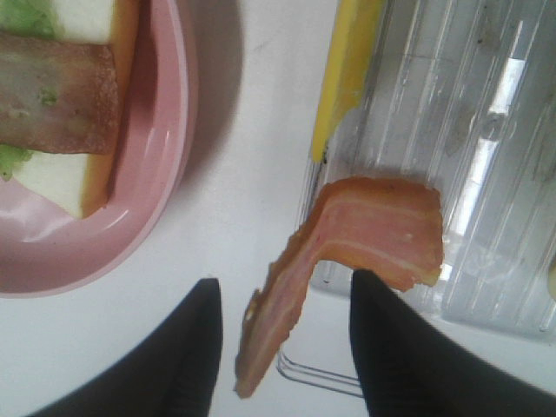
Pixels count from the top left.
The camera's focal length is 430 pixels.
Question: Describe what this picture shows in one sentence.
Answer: Two dark gripper fingers are near a reddish-brown strip that looks like bacon, which lies partly on a ridged grey tray or rack, with a pink bowl of sandwich-like food on the white surface to the left.

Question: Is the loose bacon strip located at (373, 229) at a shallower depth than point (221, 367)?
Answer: yes

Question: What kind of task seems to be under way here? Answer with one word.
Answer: Cooking

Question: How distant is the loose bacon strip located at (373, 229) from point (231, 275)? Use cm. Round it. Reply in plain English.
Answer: I'd say 8cm.

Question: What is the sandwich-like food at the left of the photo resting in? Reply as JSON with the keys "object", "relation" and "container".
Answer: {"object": "sandwich-like food", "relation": "in", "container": "pink bowl"}

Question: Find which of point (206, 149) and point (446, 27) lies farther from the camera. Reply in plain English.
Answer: My answer is point (206, 149).

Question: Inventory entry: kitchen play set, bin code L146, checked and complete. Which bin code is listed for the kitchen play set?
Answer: The bin code listed is L146.

